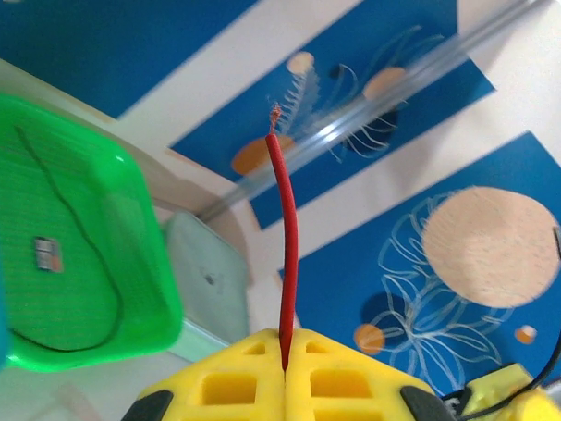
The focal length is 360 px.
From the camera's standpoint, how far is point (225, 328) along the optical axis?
2.116 feet

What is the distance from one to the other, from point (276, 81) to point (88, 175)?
38.5 cm

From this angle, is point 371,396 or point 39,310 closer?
point 371,396

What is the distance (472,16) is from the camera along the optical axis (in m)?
0.749

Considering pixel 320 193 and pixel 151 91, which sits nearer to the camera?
pixel 151 91

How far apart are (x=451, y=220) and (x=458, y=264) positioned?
0.089 meters

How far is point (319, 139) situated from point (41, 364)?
71.2 cm

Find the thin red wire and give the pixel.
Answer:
(290, 243)

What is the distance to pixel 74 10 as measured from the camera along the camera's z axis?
1.492 ft

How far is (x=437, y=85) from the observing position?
0.819 metres

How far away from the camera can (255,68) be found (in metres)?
0.648

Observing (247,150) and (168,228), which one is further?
(247,150)

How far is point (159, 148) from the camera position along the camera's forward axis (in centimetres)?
72.9

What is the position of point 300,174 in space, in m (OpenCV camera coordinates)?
(0.051, -0.091, 0.922)

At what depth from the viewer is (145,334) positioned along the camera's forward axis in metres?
0.528

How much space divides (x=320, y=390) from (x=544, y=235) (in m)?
0.768

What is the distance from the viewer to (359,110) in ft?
2.804

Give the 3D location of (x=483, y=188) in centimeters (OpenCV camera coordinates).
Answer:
(41.2, -4.5, 73.1)
